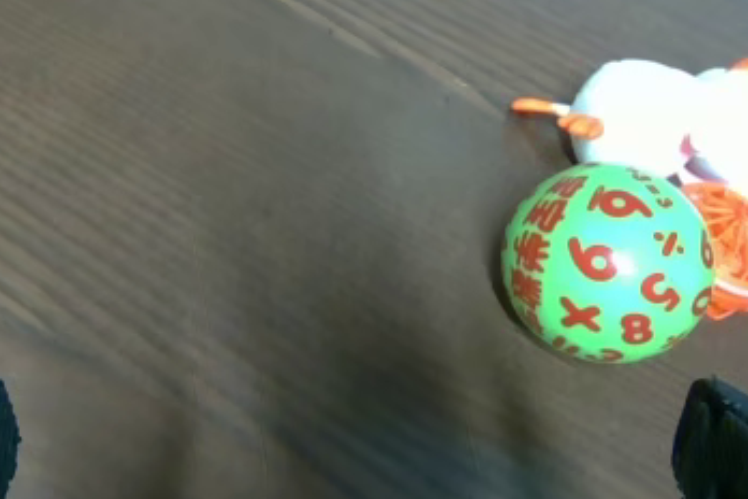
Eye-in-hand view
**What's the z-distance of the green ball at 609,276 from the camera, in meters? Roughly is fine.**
about 0.20 m

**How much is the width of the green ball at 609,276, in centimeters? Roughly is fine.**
about 6 cm

